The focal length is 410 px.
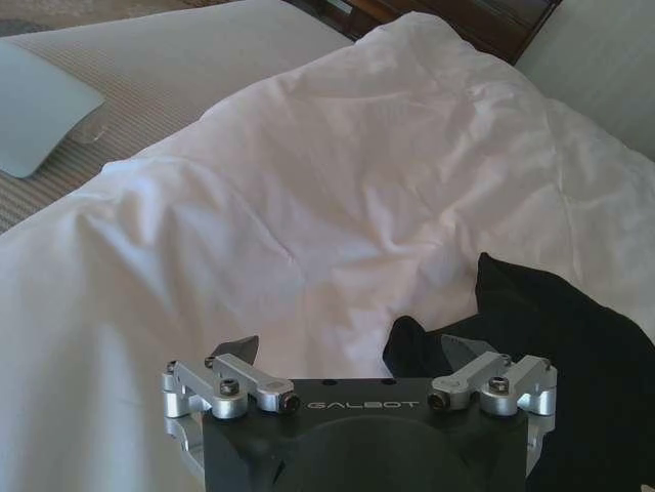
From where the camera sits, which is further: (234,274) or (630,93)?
(630,93)

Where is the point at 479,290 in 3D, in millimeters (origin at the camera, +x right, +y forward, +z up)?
(147, 393, -38)

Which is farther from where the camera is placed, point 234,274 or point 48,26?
point 48,26

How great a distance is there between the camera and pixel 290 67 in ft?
3.42

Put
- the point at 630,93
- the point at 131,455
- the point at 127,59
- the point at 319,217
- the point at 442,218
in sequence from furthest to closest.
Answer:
1. the point at 630,93
2. the point at 127,59
3. the point at 442,218
4. the point at 319,217
5. the point at 131,455

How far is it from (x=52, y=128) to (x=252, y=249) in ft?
1.20

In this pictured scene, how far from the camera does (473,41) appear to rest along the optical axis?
2564mm

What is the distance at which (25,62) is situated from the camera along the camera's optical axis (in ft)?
1.68

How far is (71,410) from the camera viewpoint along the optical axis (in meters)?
0.18

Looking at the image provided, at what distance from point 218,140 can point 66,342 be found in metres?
0.20

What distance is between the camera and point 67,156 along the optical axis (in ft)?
1.72

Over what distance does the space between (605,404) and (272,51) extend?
1061 mm

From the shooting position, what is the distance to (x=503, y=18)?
2.47 metres

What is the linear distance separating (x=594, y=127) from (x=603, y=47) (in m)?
2.10

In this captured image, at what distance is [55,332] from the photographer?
0.19m

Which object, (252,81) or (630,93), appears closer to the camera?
(252,81)

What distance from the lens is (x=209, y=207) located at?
0.942ft

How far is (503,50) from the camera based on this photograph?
2556 mm

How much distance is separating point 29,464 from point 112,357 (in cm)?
5.5

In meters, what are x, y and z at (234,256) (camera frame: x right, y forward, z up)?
(-0.068, 0.293, -0.004)

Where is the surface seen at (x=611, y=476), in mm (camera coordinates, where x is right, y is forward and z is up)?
(192, 272, -153)

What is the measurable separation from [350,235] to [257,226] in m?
0.10

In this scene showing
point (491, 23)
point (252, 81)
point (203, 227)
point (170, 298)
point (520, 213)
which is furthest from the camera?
point (491, 23)
